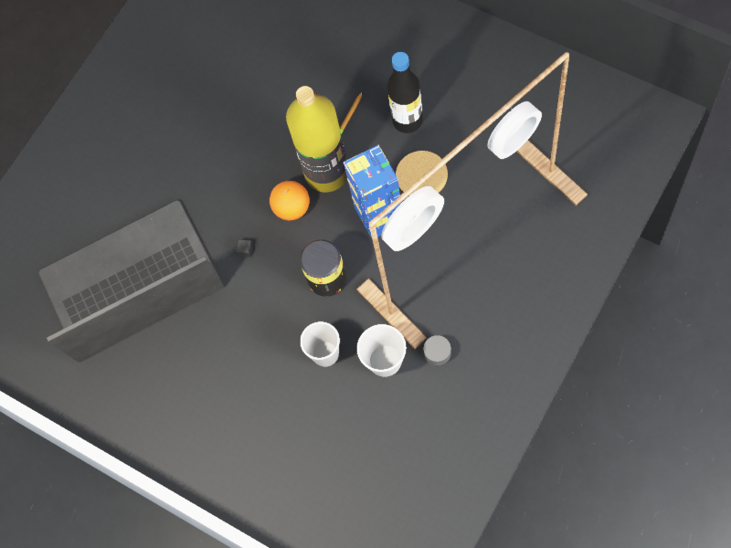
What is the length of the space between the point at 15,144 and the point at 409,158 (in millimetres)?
1380

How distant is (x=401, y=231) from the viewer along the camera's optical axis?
6.010 ft

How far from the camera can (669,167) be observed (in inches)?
88.73

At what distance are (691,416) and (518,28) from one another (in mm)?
1032

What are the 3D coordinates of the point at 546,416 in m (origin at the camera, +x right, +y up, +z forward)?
(0.431, -0.340, 2.832)

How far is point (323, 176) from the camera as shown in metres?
2.233

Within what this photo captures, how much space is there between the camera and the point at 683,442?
278.2 centimetres

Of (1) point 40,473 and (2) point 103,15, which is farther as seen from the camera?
(2) point 103,15

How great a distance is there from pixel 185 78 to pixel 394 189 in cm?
57.6

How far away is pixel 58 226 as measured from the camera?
232.6cm

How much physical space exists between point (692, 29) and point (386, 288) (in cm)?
70.5

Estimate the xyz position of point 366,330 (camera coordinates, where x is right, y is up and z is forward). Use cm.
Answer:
(0.2, -9.9, 211.0)

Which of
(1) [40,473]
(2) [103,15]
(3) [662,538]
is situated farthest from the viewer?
(2) [103,15]

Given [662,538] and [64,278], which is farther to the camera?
[662,538]

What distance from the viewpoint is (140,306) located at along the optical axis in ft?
6.917

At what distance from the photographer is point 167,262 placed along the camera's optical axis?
226.5 cm

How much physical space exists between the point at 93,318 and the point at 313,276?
390 mm

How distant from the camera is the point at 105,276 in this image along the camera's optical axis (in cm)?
226.8

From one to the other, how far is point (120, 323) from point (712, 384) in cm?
144.6

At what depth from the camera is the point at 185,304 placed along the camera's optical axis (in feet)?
7.291

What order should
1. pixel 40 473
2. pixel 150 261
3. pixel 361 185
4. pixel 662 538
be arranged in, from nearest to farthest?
pixel 361 185 < pixel 150 261 < pixel 662 538 < pixel 40 473

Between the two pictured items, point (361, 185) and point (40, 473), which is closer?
point (361, 185)

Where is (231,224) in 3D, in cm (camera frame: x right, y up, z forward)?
(-25.8, 9.6, 229.5)
